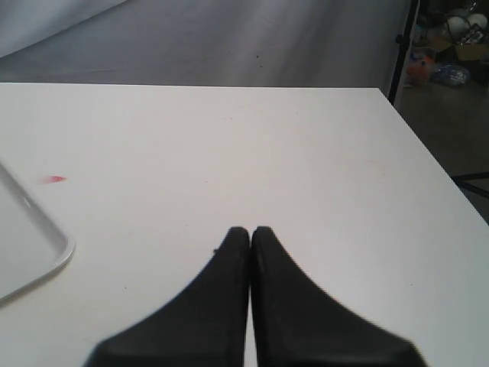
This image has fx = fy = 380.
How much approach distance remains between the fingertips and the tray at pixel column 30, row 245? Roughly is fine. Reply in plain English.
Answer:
231 millimetres in the pointing direction.
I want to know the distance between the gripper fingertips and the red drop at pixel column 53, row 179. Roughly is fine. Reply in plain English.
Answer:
The red drop at pixel column 53, row 179 is 426 millimetres away.
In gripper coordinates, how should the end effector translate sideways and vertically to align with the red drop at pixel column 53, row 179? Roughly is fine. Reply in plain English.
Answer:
Move the gripper 234 millimetres to the left and 103 millimetres down.
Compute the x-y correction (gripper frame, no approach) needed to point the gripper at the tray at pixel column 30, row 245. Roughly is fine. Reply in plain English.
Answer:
To line the gripper up with the tray at pixel column 30, row 245 in its own frame, it should move 211 millimetres to the left and 130 millimetres down.
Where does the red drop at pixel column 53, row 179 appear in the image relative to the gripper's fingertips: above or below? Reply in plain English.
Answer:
The red drop at pixel column 53, row 179 appears above the gripper's fingertips in the image.
